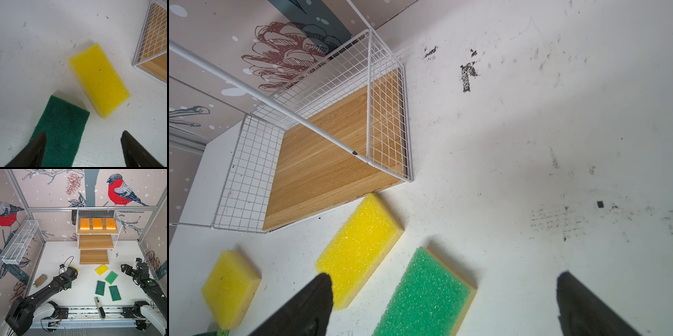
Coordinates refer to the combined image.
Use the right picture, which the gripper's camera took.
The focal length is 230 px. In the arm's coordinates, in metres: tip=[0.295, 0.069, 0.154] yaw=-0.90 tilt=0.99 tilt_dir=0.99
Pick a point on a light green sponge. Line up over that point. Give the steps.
Light green sponge: pixel (423, 304)
Spot straight below the gripper: (511, 276)
Offset right in the picture: about -0.082 m
Offset up in the picture: about -0.023 m
Picture right, in the arm's axes = (cos(yaw), sin(yaw)) = (cos(-0.90), sin(-0.90)) = (0.622, -0.783)
Picture up, in the arm's axes = (-sin(yaw), cos(yaw)) = (0.783, 0.622)
Move = offset right * picture right + offset up * picture up = -0.082 * (0.622, -0.783) + (-0.023) * (0.783, 0.622) = (-0.069, 0.050) m
Target = tip + move = (0.295, 0.069) + (-0.069, 0.050) = (0.226, 0.119) m
Distance to move = sqrt((-0.069)^2 + 0.050^2) = 0.085 m
Lined up already (within 0.02 m)? 0.085 >= 0.02, so no
